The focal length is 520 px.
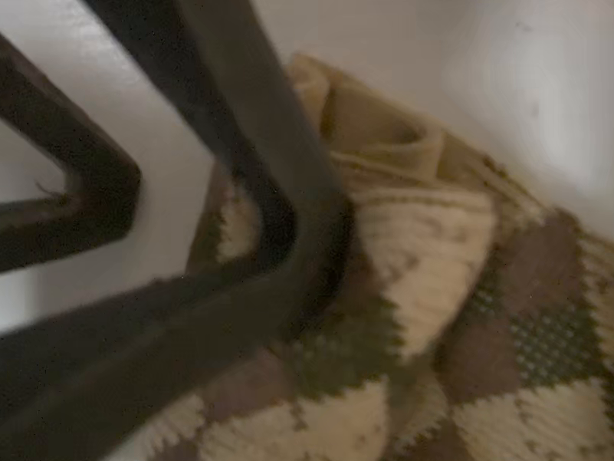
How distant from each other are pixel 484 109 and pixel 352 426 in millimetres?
58

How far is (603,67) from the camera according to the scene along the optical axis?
0.321 feet

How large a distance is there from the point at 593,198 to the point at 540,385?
0.105ft

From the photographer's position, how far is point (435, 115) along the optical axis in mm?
100

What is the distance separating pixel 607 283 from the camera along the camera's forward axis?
0.298 feet

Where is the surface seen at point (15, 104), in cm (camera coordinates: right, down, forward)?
(-5.1, -2.1, 8.3)

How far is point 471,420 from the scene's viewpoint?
0.299 ft

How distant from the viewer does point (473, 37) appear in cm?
9.9

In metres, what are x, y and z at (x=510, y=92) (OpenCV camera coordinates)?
(0.034, -0.023, 0.099)

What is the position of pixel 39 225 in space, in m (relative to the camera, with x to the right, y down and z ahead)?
(-0.050, -0.001, 0.089)

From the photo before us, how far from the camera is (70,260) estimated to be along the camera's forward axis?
0.11 m

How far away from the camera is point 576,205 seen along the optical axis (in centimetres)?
10.0

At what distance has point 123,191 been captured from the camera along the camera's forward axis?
0.342 feet

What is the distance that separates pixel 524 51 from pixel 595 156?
21 millimetres

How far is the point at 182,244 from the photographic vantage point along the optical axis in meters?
0.11

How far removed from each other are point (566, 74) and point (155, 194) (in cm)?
7.8

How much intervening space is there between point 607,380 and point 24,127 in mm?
104
